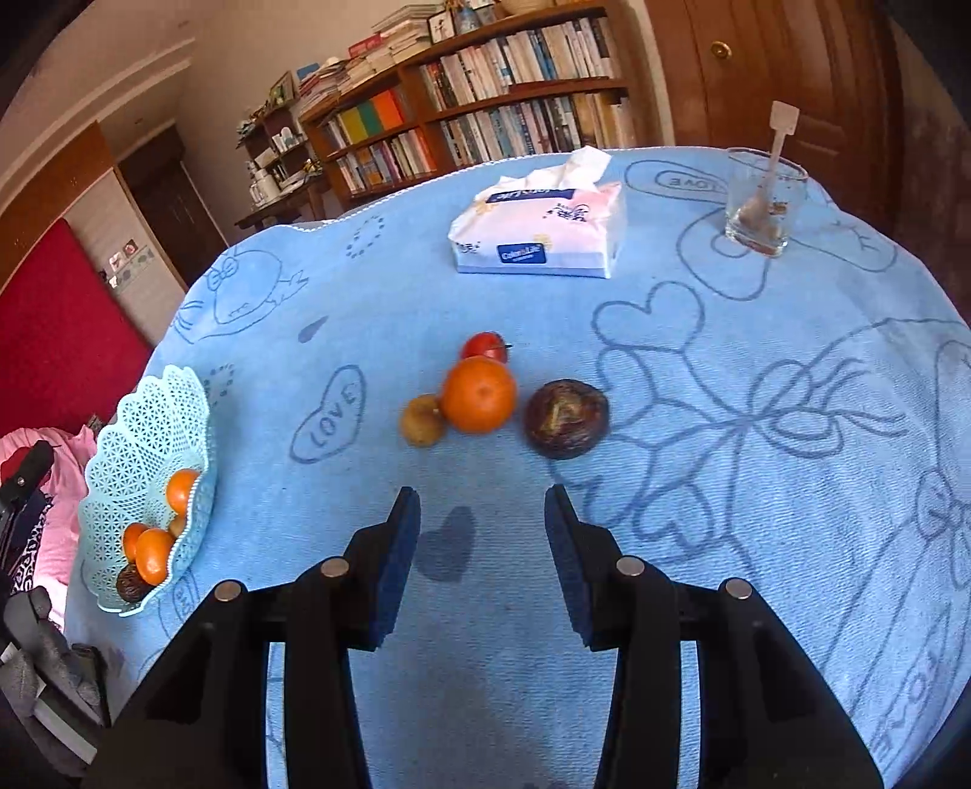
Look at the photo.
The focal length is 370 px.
With pixel columns counted from the left edge, is the centre column minus the blue cloth at [787, 442]'s column positive or negative?
Answer: negative
Suppose the image is cut down the middle and the two halves trade places. Would the part of the basket at [163, 431] then sit in the right-hand half?
Answer: yes
Say someone nudges the blue cloth at [787, 442] straight away from the middle of the picture. Would it slide left or right?
Answer: right
